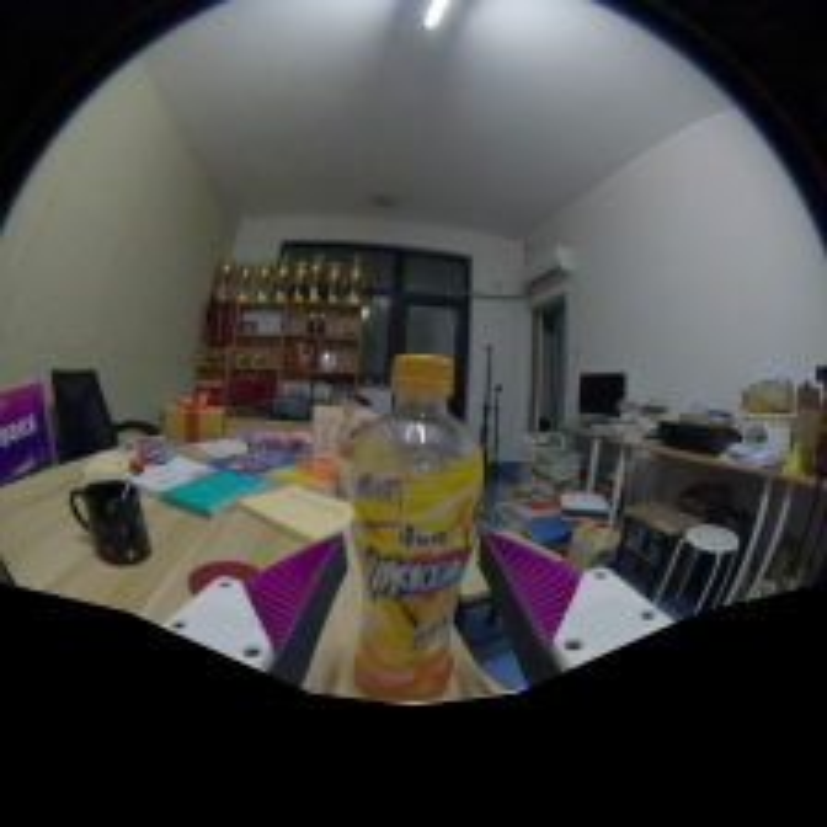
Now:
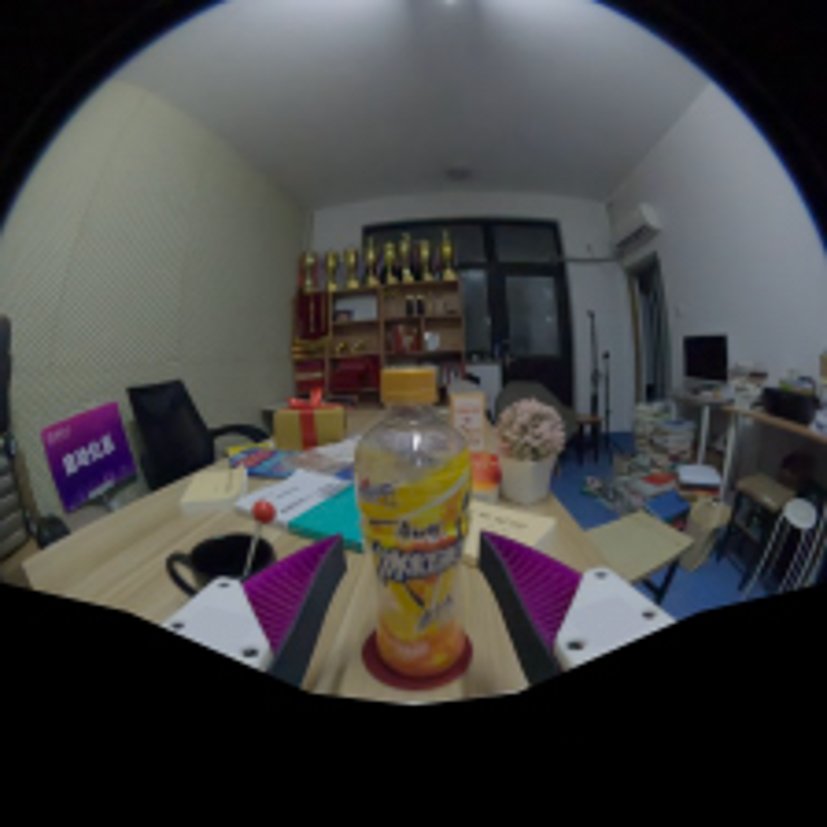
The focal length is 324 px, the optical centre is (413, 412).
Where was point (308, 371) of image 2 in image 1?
[209, 378]
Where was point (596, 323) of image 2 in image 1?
[493, 357]
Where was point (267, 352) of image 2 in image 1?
[173, 355]
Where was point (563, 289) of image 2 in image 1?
[464, 323]
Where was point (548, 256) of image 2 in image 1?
[455, 290]
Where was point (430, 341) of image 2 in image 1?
[326, 361]
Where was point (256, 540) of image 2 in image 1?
[129, 484]
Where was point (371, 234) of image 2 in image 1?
[288, 250]
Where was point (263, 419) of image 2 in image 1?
[160, 418]
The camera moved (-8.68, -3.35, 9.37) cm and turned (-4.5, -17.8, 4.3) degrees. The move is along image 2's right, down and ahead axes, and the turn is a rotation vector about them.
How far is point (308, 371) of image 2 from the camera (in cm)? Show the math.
In image 1: (209, 378)
Lens distortion: too large to triangulate
Depth ≈ 351.3 cm
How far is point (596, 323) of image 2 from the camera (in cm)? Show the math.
In image 1: (493, 357)
Lens distortion: too large to triangulate
Depth ≈ 321.2 cm
